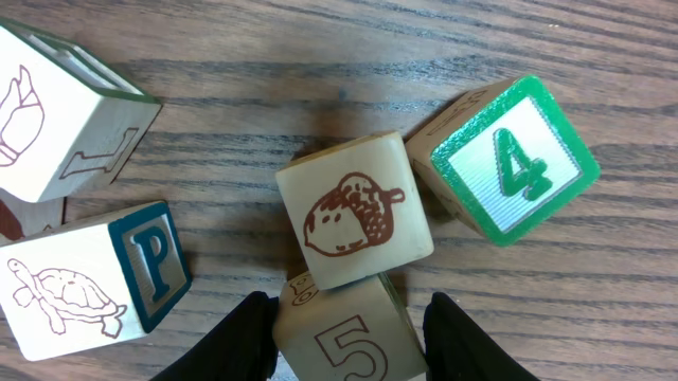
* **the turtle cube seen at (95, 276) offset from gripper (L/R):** left by 5.6 cm
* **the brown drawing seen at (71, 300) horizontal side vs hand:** left
